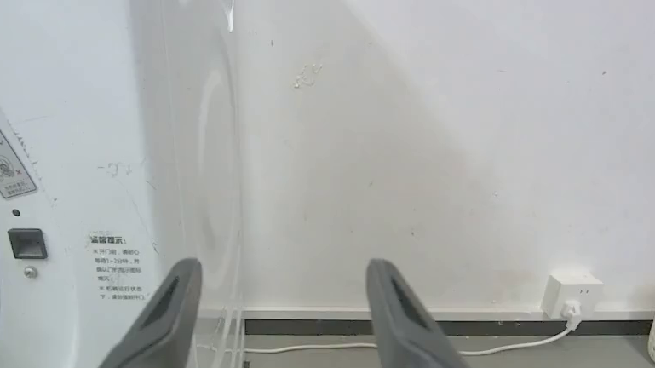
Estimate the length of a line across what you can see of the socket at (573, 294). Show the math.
Physical size: about 11.2 cm
Edges: (545, 294), (601, 294)
Apparent size = 601 - 545 = 56 px
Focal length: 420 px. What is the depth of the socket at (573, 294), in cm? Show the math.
Distance = focal length * physical size / apparent size = 420 * 11.2 / 56 = 84.0 cm
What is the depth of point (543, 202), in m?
0.787
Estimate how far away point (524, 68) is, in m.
0.693
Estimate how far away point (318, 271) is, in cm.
85.9
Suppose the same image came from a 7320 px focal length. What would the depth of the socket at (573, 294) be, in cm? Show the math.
Distance = focal length * physical size / apparent size = 7320 * 11.2 / 56 = 1464.0 cm
